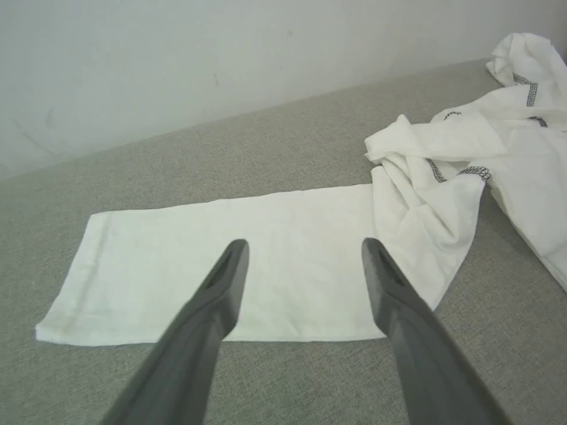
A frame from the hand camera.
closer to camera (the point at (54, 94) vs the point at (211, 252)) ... the point at (211, 252)
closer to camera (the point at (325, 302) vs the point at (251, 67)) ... the point at (325, 302)
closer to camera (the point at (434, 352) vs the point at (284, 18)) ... the point at (434, 352)
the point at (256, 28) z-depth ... 417 mm
